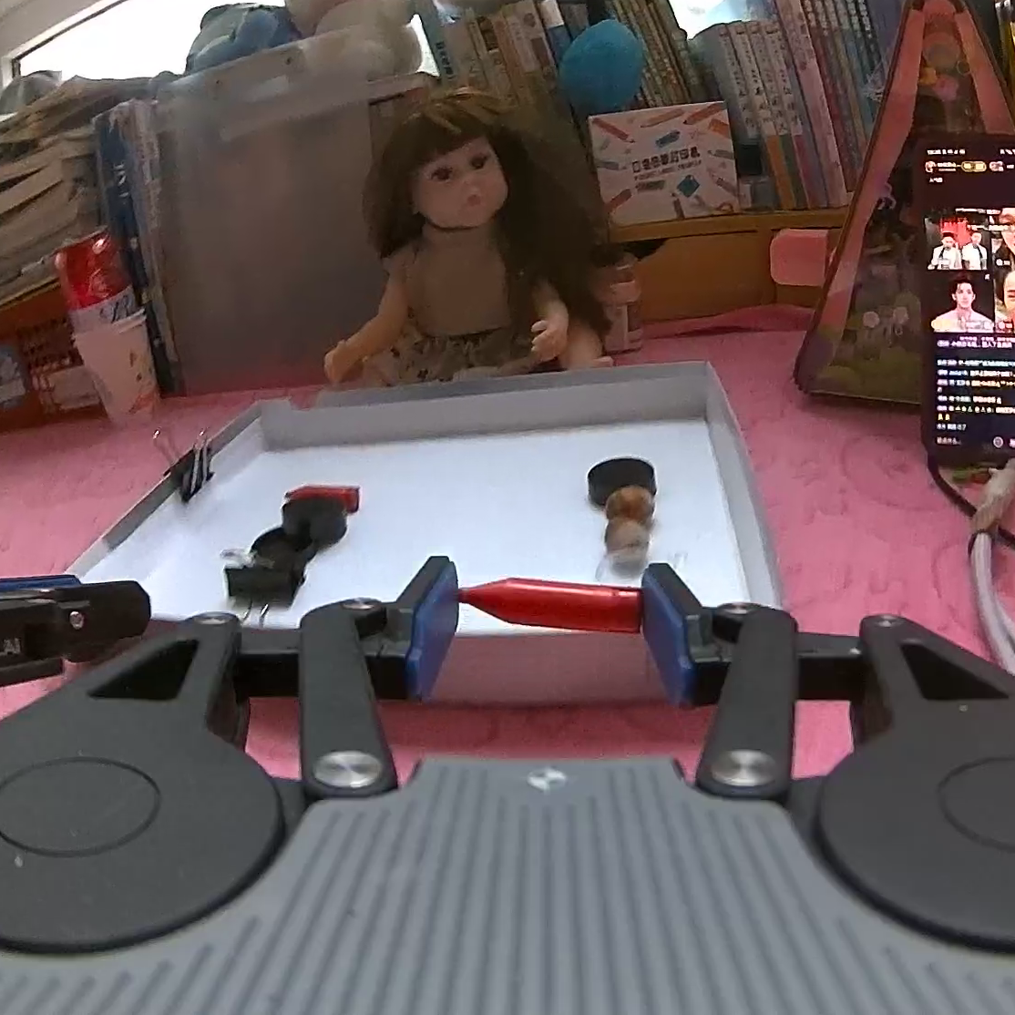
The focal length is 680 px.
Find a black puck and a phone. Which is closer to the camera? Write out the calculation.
Black puck: at (614, 474), depth ~ 33.4 cm
Phone: at (994, 301), depth ~ 28.5 cm
Comparison: 28.5 < 33.4
Answer: phone
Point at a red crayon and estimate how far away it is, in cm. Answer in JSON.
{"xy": [518, 601], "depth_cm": 14.0}
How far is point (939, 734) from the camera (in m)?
0.056
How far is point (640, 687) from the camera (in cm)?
20.4
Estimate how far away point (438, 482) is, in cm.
37.1
